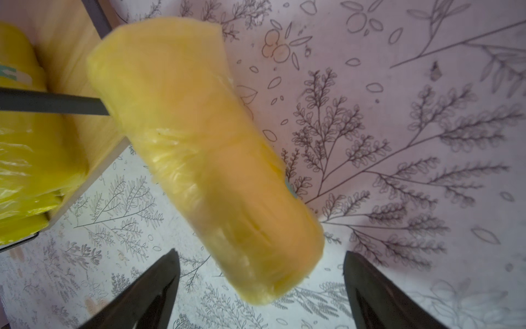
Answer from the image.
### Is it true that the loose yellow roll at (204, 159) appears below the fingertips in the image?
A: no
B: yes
A

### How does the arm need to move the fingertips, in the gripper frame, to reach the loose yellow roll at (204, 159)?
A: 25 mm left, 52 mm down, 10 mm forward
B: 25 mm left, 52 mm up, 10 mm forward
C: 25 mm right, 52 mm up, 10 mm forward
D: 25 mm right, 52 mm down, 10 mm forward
B

